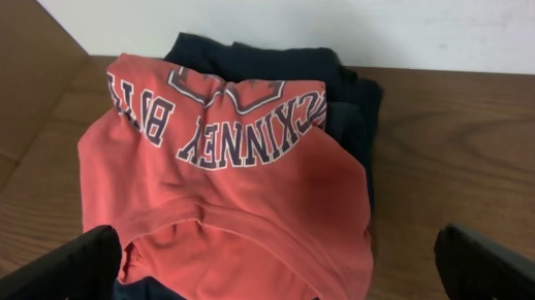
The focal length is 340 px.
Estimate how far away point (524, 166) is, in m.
0.36
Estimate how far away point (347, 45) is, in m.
0.45
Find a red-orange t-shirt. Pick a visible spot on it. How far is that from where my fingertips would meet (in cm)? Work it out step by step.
Where the fingertips would meet: pixel (275, 241), depth ≈ 9.5 cm
Red-orange t-shirt: pixel (222, 184), depth ≈ 30.3 cm
Ahead = object depth - fingertip depth = 30.3 - 9.5 = 20.8 cm
Right of the fingertips ≈ -5.0 cm
Down from the fingertips ≈ 2.1 cm
Straight-line distance = √(ahead² + right² + down²) = √(20.8² + (-5.0)² + 2.1²) = 21.5 cm
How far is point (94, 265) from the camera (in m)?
0.08
